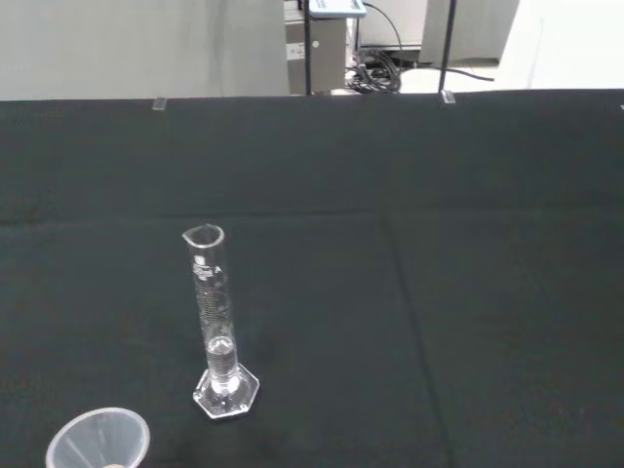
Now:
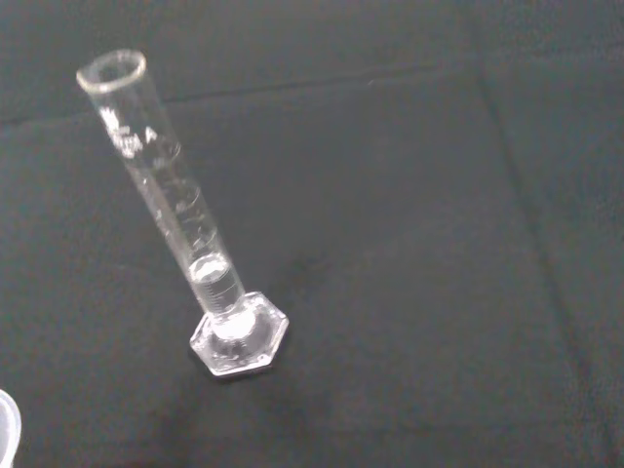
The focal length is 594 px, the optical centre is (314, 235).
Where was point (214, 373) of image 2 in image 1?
[211, 416]
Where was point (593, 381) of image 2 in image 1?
[443, 424]
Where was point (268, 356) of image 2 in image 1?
[247, 406]
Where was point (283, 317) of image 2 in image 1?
[256, 380]
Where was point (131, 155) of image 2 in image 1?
[204, 279]
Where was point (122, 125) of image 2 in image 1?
[205, 264]
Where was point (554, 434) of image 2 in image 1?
[421, 454]
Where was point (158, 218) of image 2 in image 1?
[202, 314]
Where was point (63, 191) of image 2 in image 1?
[81, 282]
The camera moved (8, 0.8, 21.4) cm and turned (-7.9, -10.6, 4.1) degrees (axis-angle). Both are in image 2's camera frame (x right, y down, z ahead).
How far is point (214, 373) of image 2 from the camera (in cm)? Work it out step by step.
In image 1: (211, 416)
Lens distortion: small
Corrected for the turn = (211, 416) rotated by (7.9, 10.6, -4.1) degrees = (333, 330)
Disparity in x = 333 − 214 = 119 px
Pixels from centre = 333 − 314 = 19 px
Depth = (focal length × move right − pixels from centre × move ahead) / disparity = (594 × 8 − 19 × 21.4) / 119 = (4752 − 406.6) / 119 = 4345.4 / 119 = 36.5 cm
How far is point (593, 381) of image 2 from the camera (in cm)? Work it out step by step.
In image 1: (443, 424)
Lens distortion: small
Corrected for the turn = (443, 424) rotated by (7.9, 10.6, -4.1) degrees = (569, 332)
Disparity in y = 332 − 381 = -49 px
Pixels from centre = 332 − 235 = 97 px
Depth = (focal length × move down − pixels from centre × move ahead) / disparity = (594 × 0.8 − 97 × 21.4) / (-49) = (475.2 − 2075.8) / (-49) = -1600.6 / (-49) = 32.7 cm
